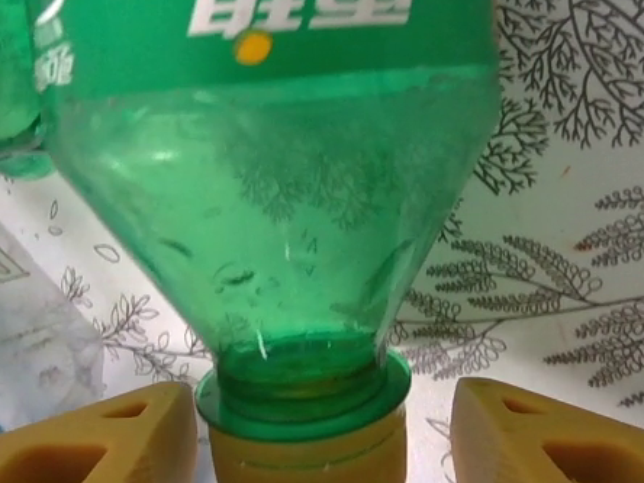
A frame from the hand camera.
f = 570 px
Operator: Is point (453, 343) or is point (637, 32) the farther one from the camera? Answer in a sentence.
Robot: Point (453, 343), it's more distant.
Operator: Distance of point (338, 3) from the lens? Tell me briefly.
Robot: 5.7 cm from the camera.
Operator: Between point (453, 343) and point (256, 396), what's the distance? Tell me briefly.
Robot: About 4.7 cm apart.
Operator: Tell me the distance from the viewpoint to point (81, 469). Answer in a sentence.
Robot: Its depth is about 7.5 cm.
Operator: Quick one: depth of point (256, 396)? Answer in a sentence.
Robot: The depth is 7.9 cm.
